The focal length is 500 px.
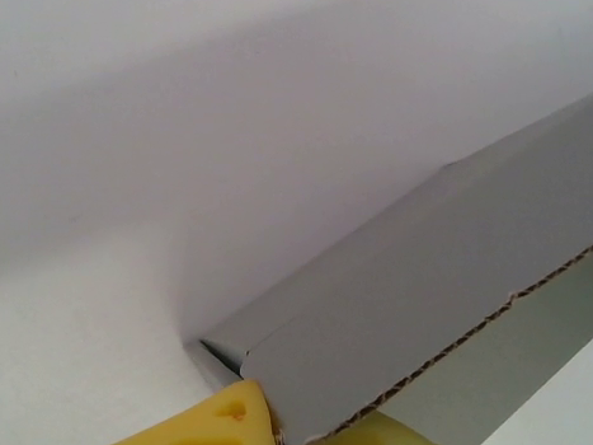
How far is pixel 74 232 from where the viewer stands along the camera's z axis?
0.188 m

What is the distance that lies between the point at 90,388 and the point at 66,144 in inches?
3.73

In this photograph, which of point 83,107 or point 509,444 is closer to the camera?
point 83,107

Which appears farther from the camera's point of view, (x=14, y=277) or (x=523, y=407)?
(x=523, y=407)

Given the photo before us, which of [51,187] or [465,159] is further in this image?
[465,159]

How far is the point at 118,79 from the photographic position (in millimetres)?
200

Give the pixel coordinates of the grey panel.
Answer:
[465, 276]

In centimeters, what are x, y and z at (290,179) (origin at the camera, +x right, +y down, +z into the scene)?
(-0.3, -1.9, 22.0)

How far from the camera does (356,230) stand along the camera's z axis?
22.7 cm

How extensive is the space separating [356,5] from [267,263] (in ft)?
0.432

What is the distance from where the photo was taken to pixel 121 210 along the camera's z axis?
0.195m

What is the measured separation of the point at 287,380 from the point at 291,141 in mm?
149

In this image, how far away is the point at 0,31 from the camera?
187 millimetres

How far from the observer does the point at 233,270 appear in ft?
0.679

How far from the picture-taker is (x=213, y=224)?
0.207m

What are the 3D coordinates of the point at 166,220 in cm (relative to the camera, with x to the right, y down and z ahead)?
(-5.3, -0.1, 20.0)

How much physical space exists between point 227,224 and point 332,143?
0.202ft

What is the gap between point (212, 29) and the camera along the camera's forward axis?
8.50 inches
